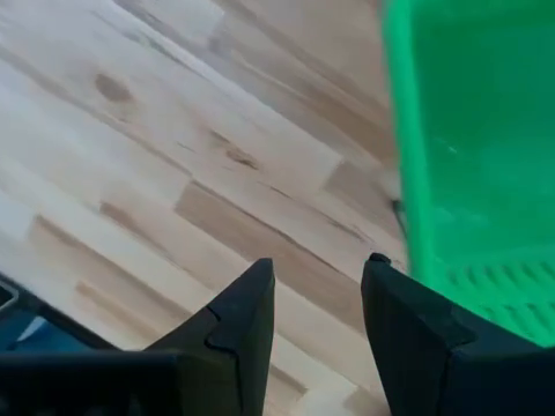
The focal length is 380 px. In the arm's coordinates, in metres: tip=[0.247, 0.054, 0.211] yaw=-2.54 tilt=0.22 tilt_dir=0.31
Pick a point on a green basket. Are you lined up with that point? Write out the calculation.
Green basket: pixel (520, 73)
Going straight down, the gripper lands at: (352, 155)
Error right in the image ≈ 0.120 m
Error up in the image ≈ 0.065 m
Image right, in the arm's axes = (cos(yaw), sin(yaw)) = (cos(-2.54), sin(-2.54)) = (-0.824, -0.566)
Image up, in the arm's axes = (-sin(yaw), cos(yaw)) = (0.566, -0.824)
Move = error right * image right + error up * image up = 0.120 * (-0.824, -0.566) + 0.065 * (0.566, -0.824) = (-0.062, -0.121) m
New position = tip + move = (0.247, 0.054) + (-0.062, -0.121) = (0.185, -0.067) m
Distance to move = sqrt((-0.062)^2 + (-0.121)^2) = 0.136 m
Lined up (within 0.02 m)? 0.136 >= 0.02, so no
